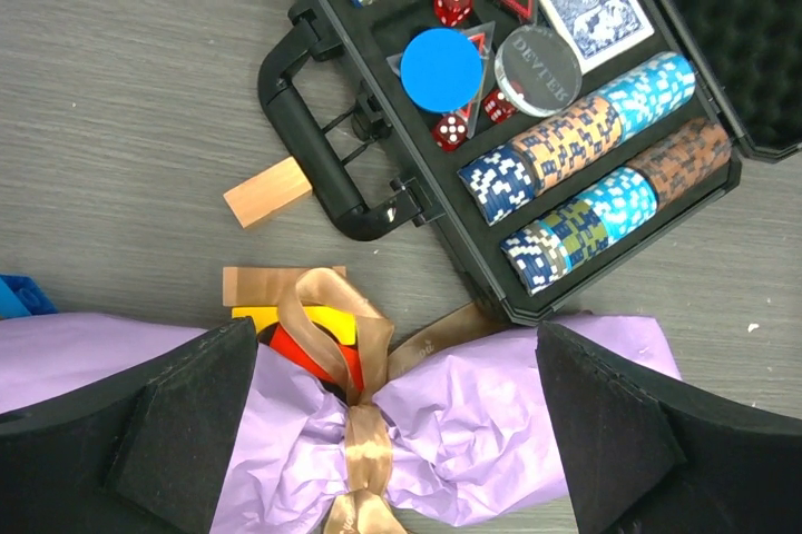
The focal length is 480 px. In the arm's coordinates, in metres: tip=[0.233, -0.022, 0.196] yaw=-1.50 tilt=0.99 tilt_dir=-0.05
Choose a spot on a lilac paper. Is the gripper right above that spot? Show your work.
Lilac paper: at (477, 462)
Spot straight below the gripper: (348, 324)
Error right in the image ~ 0.071 m
Error up in the image ~ -0.078 m
Image right, in the arm's axes = (cos(yaw), sin(yaw)) = (cos(-1.50), sin(-1.50)) = (0.071, -0.997)
Image up, in the arm's axes = (-sin(yaw), cos(yaw)) = (0.997, 0.071)
Move = error right * image right + error up * image up = 0.071 * (0.071, -0.997) + (-0.078) * (0.997, 0.071) = (-0.073, -0.076) m
Goal = tip + move = (0.233, -0.022) + (-0.073, -0.076) = (0.160, -0.098) m
Distance to move = sqrt((-0.073)**2 + (-0.076)**2) = 0.105 m
Lined up (within 0.02 m)? 0.105 >= 0.02, so no
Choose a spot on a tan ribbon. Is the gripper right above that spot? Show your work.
Tan ribbon: at (359, 505)
Spot straight below the gripper: (348, 324)
Error right in the image ~ 0.008 m
Error up in the image ~ -0.113 m
Image right, in the arm's axes = (cos(yaw), sin(yaw)) = (cos(-1.50), sin(-1.50)) = (0.071, -0.997)
Image up, in the arm's axes = (-sin(yaw), cos(yaw)) = (0.997, 0.071)
Move = error right * image right + error up * image up = 0.008 * (0.071, -0.997) + (-0.113) * (0.997, 0.071) = (-0.112, -0.016) m
Goal = tip + move = (0.233, -0.022) + (-0.112, -0.016) = (0.121, -0.038) m
Distance to move = sqrt((-0.112)**2 + (-0.016)**2) = 0.113 m
Lined up (within 0.02 m)? 0.113 >= 0.02, so no
